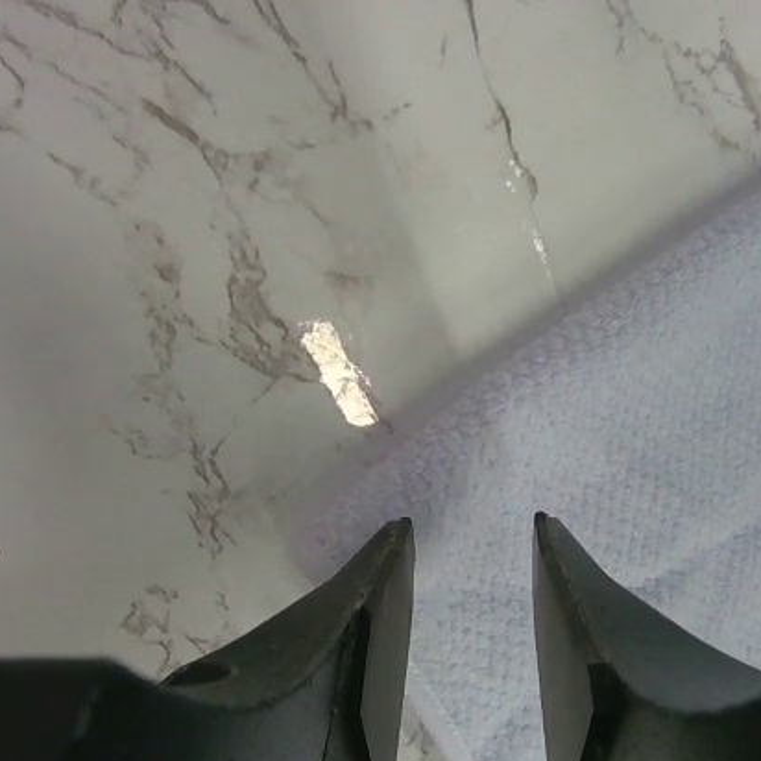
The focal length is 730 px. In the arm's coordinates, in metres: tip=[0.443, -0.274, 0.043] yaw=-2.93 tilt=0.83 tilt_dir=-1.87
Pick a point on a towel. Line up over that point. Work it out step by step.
Towel: at (745, 423)
Going straight down, the gripper lands at: (416, 506)
Gap right in the image ≈ 0.107 m
Gap up in the image ≈ 0.012 m
Image right, in the arm's axes = (cos(yaw), sin(yaw)) = (cos(-2.93), sin(-2.93)) = (-0.978, -0.210)
Image up, in the arm's axes = (-sin(yaw), cos(yaw)) = (0.210, -0.978)
Move = gap right * image right + gap up * image up = 0.107 * (-0.978, -0.210) + 0.012 * (0.210, -0.978) = (-0.102, -0.034) m
Target = tip + move = (0.443, -0.274) + (-0.102, -0.034) = (0.341, -0.308) m
Distance to move = sqrt((-0.102)^2 + (-0.034)^2) = 0.108 m
Lined up before the move (within 0.02 m)? 0.108 >= 0.02, so no
